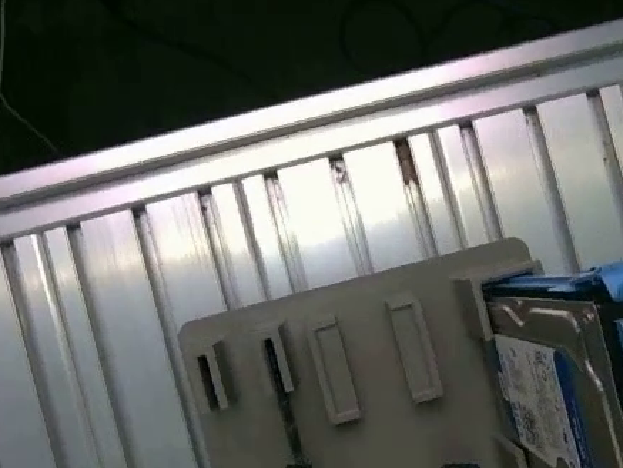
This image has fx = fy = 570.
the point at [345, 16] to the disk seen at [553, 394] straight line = 109.1 cm
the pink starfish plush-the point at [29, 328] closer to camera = not in this picture
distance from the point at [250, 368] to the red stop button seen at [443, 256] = no red stop button visible
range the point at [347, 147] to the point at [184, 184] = 9.7 cm
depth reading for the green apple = no green apple visible
